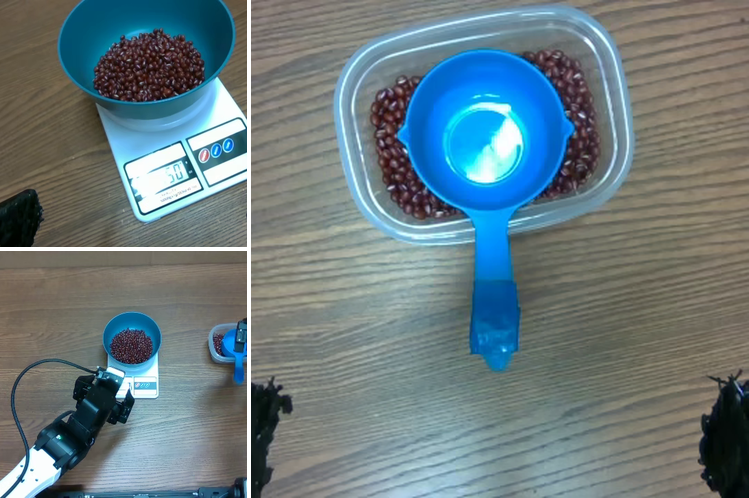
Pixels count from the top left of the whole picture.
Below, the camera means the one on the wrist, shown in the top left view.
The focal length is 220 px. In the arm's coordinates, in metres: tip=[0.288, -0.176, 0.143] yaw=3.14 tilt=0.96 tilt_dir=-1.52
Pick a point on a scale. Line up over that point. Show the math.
Scale: at (235, 148)
Where the gripper would land: (159, 227)
Offset right in the image ≈ 0.082 m
Offset up in the image ≈ 0.075 m
Image right, in the arm's axes = (cos(yaw), sin(yaw)) = (cos(3.14), sin(3.14)) = (-1.000, 0.002)
Image up, in the arm's axes = (-sin(yaw), cos(yaw)) = (-0.002, -1.000)
Move = offset right × image right + offset up × image up = 0.082 × (-1.000, 0.002) + 0.075 × (-0.002, -1.000) = (-0.082, -0.075) m
New position = tip + move = (0.288, -0.176) + (-0.082, -0.075) = (0.206, -0.251) m
Length of the move = √((-0.082)² + (-0.075)²) = 0.111 m
Lined up to begin with (within 0.02 m)? 0.111 ≥ 0.02, so no
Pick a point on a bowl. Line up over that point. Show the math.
Bowl: at (86, 31)
Where the gripper would land: (159, 227)
Offset right in the image ≈ -0.077 m
Offset up in the image ≈ 0.194 m
Image right, in the arm's axes = (cos(yaw), sin(yaw)) = (cos(3.14), sin(3.14)) = (-1.000, 0.002)
Image up, in the arm's axes = (-sin(yaw), cos(yaw)) = (-0.002, -1.000)
Move = offset right × image right + offset up × image up = -0.077 × (-1.000, 0.002) + 0.194 × (-0.002, -1.000) = (0.077, -0.194) m
New position = tip + move = (0.288, -0.176) + (0.077, -0.194) = (0.365, -0.370) m
Length of the move = √(0.077² + (-0.194)²) = 0.209 m
Lined up to begin with (within 0.02 m)? 0.209 ≥ 0.02, so no
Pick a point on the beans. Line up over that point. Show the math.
Beans: at (149, 65)
Where the gripper would land: (159, 227)
Offset right in the image ≈ -0.007 m
Offset up in the image ≈ 0.161 m
Image right, in the arm's axes = (cos(yaw), sin(yaw)) = (cos(3.14), sin(3.14)) = (-1.000, 0.002)
Image up, in the arm's axes = (-sin(yaw), cos(yaw)) = (-0.002, -1.000)
Move = offset right × image right + offset up × image up = -0.007 × (-1.000, 0.002) + 0.161 × (-0.002, -1.000) = (0.007, -0.161) m
New position = tip + move = (0.288, -0.176) + (0.007, -0.161) = (0.295, -0.337) m
Length of the move = √(0.007² + (-0.161)²) = 0.161 m
Lined up to begin with (within 0.02 m)? 0.161 ≥ 0.02, so no
